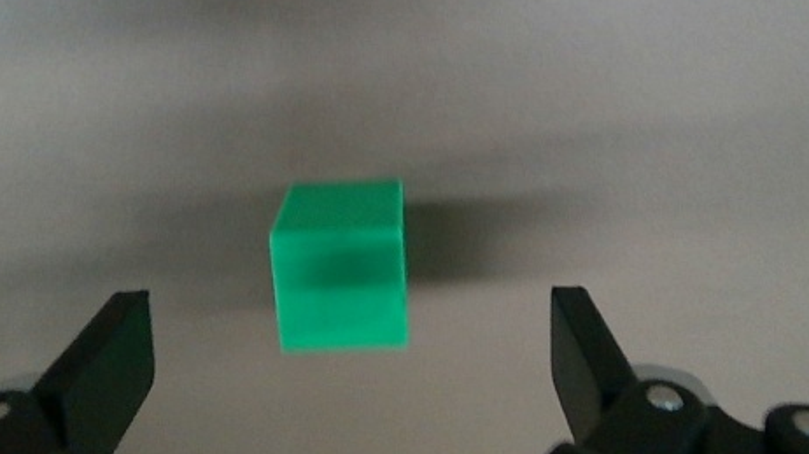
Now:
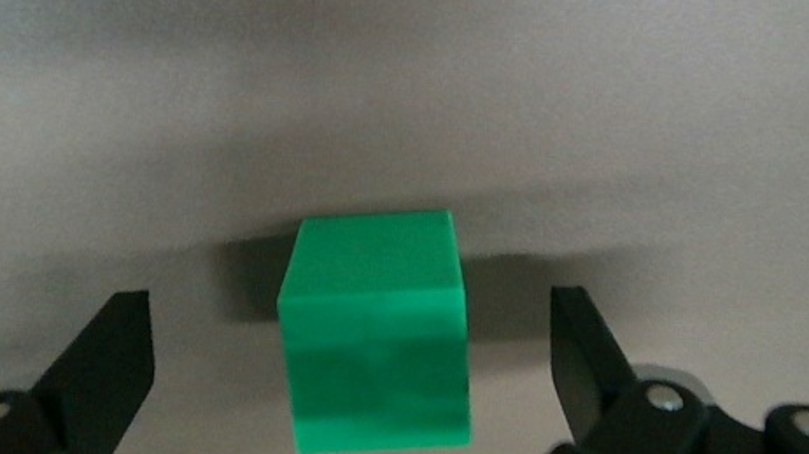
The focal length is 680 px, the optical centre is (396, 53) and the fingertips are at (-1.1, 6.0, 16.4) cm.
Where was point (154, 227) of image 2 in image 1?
[154, 179]
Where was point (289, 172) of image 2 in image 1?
[272, 134]
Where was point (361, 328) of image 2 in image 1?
[329, 256]
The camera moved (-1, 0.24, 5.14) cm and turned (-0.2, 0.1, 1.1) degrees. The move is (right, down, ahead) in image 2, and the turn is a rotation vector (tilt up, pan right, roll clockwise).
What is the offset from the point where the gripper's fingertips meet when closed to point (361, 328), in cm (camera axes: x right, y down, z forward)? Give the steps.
Same point in image 1: (329, 256)
Lens distortion: small
With the camera's turn undone = (329, 256) rotated by (0.2, -0.1, -1.1) degrees = (332, 255)
Parallax in y = 255 − 328 = -73 px
Pixels from centre = 255 − 53 = 202 px
Depth = (focal length × move down − pixels from centre × move ahead) / parallax = (680 × 0.24 − 202 × 5.14) / (-73) = (163.2 − 1038.28) / (-73) = -875.08 / (-73) = 12.0 cm
Right of the camera = (x − centre x) × depth / focal length = (361 − 396) × 12.0 / 680 = -0.6 cm
Down from the camera = (y − centre y) × depth / focal length = (328 − 53) × 12.0 / 680 = 4.9 cm
Offset = (right, down, depth) − fingertips = (-0.6, 4.9, 12.0) − (-1.1, 6.0, 16.4) = (0.5, -1.1, -4.4) cm
Is that point where the fingertips would close? maybe
